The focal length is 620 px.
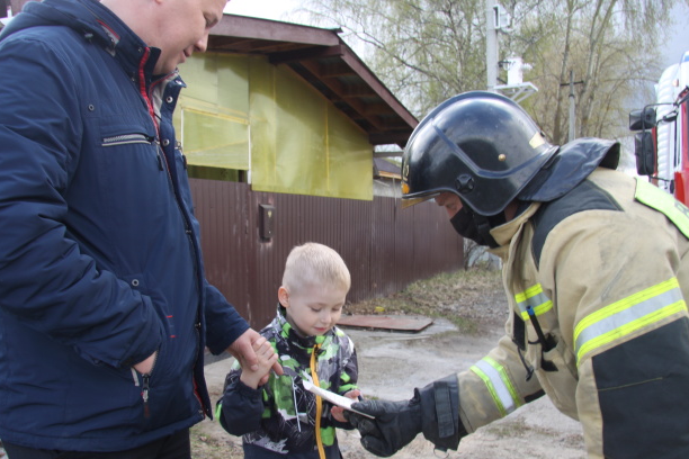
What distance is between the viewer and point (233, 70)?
8189 mm

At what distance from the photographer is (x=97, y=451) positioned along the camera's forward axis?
1.57 meters

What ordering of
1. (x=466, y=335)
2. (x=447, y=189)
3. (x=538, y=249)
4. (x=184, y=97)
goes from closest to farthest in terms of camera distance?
(x=538, y=249) → (x=447, y=189) → (x=184, y=97) → (x=466, y=335)

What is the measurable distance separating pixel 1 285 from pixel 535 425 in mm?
4771

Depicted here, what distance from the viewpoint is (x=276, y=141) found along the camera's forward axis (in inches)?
357

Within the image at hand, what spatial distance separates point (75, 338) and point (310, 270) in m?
1.22

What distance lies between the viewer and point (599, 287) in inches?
55.6

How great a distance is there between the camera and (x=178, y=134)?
6945mm

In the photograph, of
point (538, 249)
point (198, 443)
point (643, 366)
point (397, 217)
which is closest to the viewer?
point (643, 366)

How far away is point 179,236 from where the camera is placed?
181 cm

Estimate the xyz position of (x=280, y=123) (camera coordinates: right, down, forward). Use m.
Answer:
(-0.94, -1.56, 9.18)

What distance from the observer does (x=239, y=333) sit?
7.36 feet

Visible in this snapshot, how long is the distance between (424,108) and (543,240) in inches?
862

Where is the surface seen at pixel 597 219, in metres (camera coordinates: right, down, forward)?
(0.60, -0.02, 1.48)

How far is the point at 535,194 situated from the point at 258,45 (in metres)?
7.06

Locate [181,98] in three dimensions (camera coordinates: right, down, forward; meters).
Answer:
(-1.89, -1.52, 7.25)

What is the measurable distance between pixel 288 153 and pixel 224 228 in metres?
2.07

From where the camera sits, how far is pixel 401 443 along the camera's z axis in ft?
7.60

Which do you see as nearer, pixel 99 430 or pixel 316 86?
pixel 99 430

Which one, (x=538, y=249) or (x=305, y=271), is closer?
(x=538, y=249)

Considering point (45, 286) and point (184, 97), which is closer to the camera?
point (45, 286)

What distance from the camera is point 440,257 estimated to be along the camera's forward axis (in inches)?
715

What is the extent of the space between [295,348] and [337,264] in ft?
1.27
